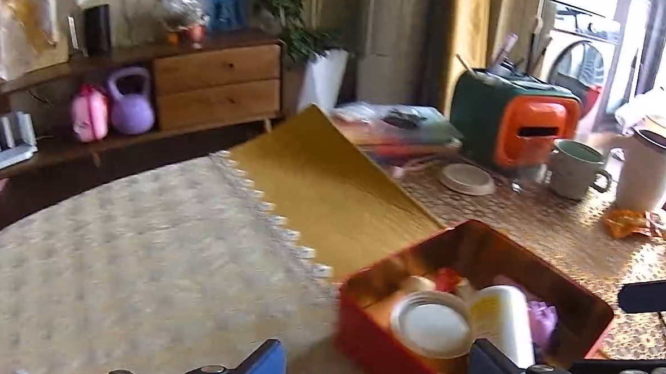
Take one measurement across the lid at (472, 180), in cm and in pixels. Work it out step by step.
True size: about 8.8 cm
Opposite edges: (439, 173), (495, 186)
Size in the image = sqrt((495 - 439)^2 + (186 - 173)^2) = 57 px
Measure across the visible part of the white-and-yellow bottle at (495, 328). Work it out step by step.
True size: about 4.3 cm
Opposite edges: (473, 331), (530, 324)
Size in the image = sqrt((530 - 473)^2 + (331 - 324)^2) = 57 px
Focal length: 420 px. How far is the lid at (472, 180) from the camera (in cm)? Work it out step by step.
Distance = focal length * true size / size in the image = 420 * 8.8 / 57 = 64.8 cm
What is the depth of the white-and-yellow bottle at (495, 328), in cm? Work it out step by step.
Distance = focal length * true size / size in the image = 420 * 4.3 / 57 = 31.7 cm
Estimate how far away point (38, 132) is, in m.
1.364
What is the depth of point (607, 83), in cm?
217.8
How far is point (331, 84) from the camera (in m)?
1.754
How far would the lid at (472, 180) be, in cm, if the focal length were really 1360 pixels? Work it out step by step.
Distance = focal length * true size / size in the image = 1360 * 8.8 / 57 = 210.0 cm
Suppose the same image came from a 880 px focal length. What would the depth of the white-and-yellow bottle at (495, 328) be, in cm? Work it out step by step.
Distance = focal length * true size / size in the image = 880 * 4.3 / 57 = 66.4 cm
